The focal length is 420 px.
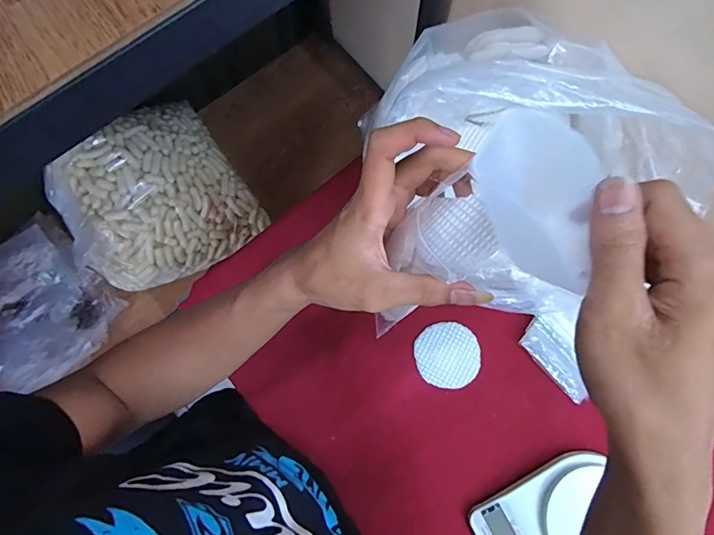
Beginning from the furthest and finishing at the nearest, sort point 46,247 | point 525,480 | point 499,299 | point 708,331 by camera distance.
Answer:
point 46,247 → point 525,480 → point 499,299 → point 708,331

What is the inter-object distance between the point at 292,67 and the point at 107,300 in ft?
1.83

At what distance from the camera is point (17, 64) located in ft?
0.90

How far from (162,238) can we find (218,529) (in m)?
0.44

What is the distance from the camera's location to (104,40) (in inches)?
10.70

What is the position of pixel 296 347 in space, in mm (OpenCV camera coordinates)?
(-75, 97, 530)

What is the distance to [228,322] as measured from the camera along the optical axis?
32.2 centimetres

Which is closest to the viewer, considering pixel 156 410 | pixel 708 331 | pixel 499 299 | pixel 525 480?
pixel 708 331

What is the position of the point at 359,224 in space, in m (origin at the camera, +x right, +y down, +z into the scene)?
(0.001, -0.026, 0.249)

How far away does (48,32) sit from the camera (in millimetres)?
279

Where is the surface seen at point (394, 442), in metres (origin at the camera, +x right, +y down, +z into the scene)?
(0.045, 0.208, 0.523)

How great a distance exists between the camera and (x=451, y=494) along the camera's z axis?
0.51 metres

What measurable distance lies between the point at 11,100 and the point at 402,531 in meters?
0.56

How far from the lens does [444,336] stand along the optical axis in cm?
53.2

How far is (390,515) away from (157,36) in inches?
21.06

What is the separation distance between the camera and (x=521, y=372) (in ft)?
1.69

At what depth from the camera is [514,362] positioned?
51.9cm

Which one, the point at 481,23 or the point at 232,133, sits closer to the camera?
the point at 481,23

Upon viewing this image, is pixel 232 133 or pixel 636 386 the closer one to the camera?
pixel 636 386

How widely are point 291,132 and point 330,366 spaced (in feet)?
1.62

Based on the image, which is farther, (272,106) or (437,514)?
(272,106)

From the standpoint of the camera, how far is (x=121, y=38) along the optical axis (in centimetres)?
27.3
